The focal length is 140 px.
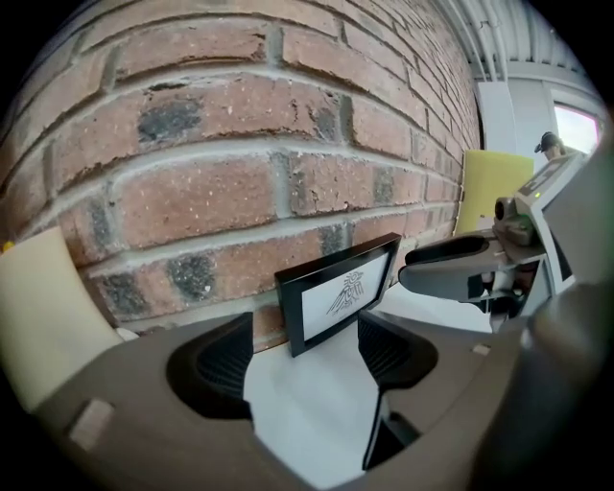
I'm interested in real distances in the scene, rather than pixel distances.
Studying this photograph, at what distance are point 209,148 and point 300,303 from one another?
0.407 feet

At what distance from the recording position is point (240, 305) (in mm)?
113

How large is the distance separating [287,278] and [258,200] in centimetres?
5.6

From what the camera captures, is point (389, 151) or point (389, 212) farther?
point (389, 212)

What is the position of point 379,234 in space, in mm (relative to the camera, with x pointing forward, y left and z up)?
(168, -89, 13)

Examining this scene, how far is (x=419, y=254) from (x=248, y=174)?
18.4cm

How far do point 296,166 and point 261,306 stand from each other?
121 mm

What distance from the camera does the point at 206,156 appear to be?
6.8cm

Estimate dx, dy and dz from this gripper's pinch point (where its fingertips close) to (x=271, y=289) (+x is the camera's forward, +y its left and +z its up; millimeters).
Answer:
(12, 39, 14)

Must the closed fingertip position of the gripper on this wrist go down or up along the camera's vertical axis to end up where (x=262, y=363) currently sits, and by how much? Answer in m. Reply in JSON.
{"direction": "down", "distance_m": 0.077}

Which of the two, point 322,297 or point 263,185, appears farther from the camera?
point 322,297

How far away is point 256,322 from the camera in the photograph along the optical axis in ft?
0.415

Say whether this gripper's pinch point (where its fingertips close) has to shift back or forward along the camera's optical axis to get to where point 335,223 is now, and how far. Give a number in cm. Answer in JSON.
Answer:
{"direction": "forward", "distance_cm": 2.1}

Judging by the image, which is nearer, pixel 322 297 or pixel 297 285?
pixel 297 285

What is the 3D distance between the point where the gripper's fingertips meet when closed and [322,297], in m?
0.014

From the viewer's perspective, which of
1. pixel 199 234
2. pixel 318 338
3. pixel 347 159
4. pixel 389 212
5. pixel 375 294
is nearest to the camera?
pixel 199 234

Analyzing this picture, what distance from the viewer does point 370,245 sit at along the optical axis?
0.450 ft

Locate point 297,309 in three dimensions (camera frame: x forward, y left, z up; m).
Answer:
(0.110, 0.008, -0.052)

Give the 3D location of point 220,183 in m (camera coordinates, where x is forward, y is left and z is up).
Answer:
(0.078, 0.054, 0.038)

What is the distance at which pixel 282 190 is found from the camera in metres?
0.098

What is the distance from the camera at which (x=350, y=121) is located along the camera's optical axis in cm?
10.0

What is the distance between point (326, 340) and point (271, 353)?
6.6cm

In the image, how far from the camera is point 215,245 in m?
0.089

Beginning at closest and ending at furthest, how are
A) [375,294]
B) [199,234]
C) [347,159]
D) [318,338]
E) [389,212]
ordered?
1. [199,234]
2. [347,159]
3. [318,338]
4. [389,212]
5. [375,294]

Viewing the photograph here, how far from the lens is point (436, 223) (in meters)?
0.270

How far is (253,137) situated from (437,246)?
0.207 meters

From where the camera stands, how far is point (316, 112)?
0.086 m
